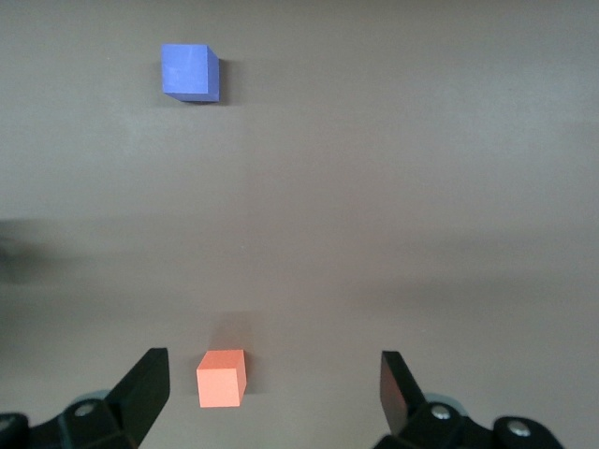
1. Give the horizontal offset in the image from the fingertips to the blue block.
About 12.7 cm left.
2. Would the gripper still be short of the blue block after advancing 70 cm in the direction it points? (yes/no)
No
